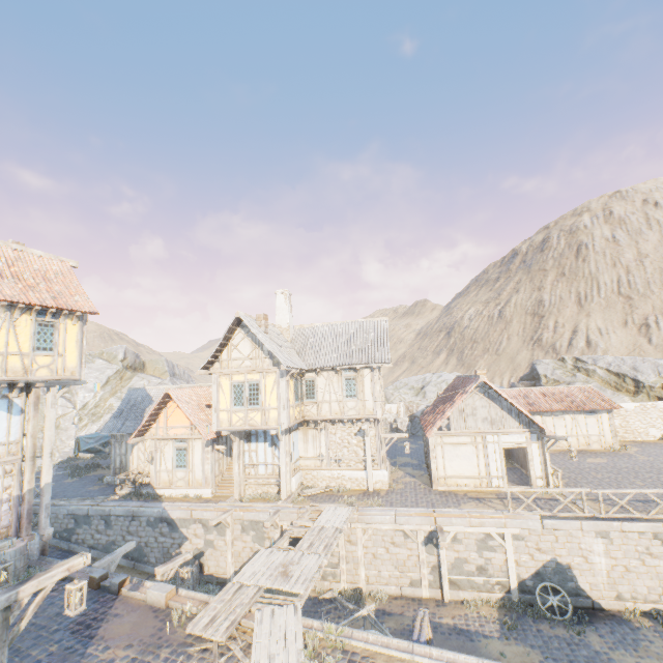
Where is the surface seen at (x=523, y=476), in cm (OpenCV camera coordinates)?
(1138, 856, 1962)

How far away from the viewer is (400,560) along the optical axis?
1491 centimetres

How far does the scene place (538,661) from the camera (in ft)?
36.1

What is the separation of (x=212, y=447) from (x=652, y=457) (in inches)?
1117

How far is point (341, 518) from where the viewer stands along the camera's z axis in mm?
14578

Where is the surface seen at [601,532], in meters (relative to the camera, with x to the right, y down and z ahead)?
(11.00, 8.21, 13.51)

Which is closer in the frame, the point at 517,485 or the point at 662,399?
the point at 517,485

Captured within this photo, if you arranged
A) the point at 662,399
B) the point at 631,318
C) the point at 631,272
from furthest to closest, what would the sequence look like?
1. the point at 631,272
2. the point at 631,318
3. the point at 662,399

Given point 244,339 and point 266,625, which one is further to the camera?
point 244,339

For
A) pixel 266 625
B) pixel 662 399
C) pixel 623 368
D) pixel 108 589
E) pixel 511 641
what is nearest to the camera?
pixel 266 625

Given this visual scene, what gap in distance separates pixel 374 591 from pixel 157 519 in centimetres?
1156

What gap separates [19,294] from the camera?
12898 mm

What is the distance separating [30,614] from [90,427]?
4092 centimetres

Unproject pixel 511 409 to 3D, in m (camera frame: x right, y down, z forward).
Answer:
(9.65, 4.20, 17.80)

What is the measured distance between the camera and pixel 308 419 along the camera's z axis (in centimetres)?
1966

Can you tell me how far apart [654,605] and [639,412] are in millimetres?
19513

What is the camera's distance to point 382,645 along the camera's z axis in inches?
311

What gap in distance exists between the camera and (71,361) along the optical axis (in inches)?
571

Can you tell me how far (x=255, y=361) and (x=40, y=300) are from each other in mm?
9200

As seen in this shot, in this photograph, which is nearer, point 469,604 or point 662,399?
point 469,604

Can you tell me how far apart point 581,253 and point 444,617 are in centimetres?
7964

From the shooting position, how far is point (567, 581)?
13.5m

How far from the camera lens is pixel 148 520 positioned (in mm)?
17641
